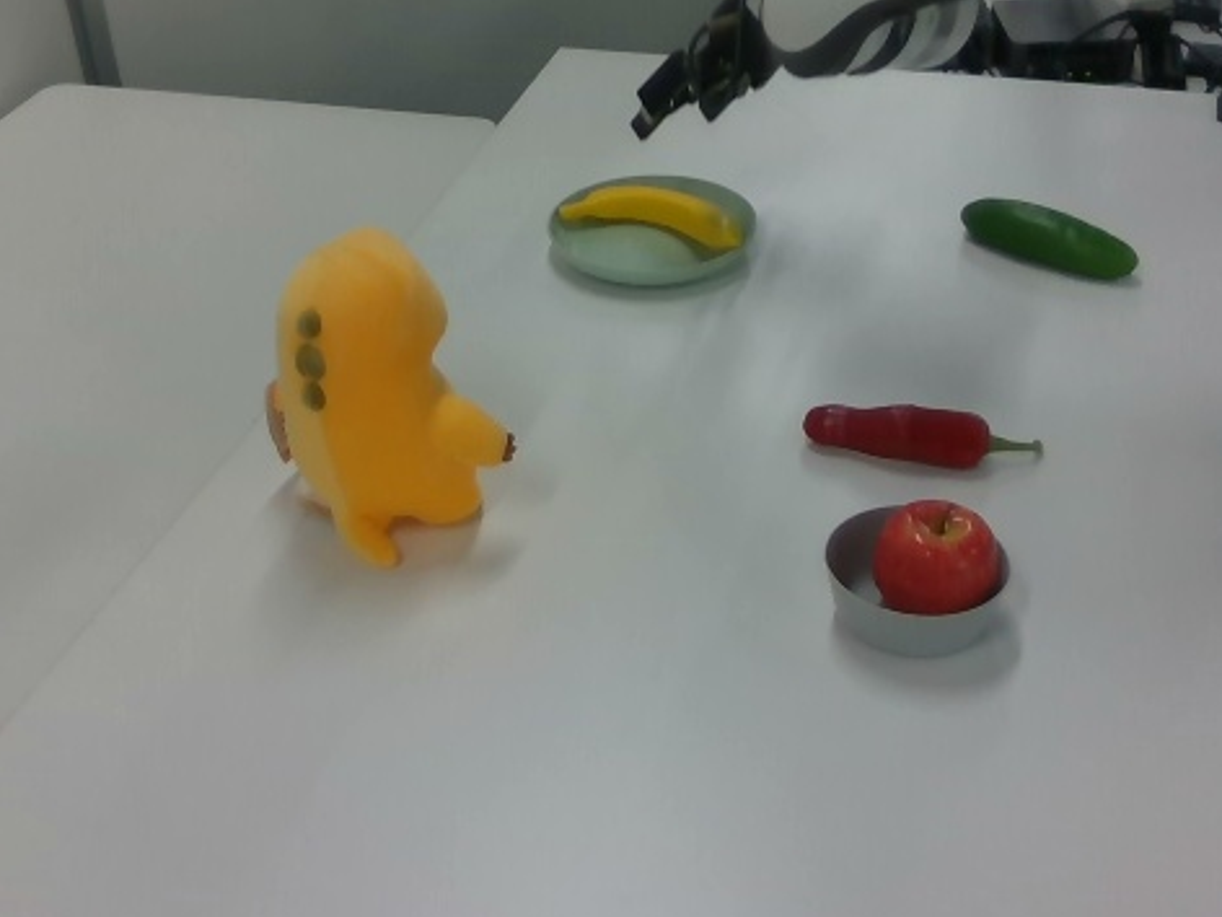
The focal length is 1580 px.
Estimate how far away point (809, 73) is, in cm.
118.2
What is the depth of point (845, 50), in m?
1.146
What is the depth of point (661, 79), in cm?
136.7
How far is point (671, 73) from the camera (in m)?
1.358
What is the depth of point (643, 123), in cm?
142.0
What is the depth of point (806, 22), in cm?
114.8
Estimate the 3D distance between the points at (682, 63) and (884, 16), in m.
0.262
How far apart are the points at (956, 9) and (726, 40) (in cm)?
21.3
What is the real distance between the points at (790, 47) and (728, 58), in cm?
18.9
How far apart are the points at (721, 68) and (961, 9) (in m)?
0.236
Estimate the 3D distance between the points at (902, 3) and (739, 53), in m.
0.254
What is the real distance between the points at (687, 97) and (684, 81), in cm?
3.8
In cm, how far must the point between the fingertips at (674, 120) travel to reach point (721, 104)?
4.8
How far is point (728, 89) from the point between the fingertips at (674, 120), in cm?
5.7
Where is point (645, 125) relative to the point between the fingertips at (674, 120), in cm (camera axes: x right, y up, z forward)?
-3.2, -1.5, -4.6
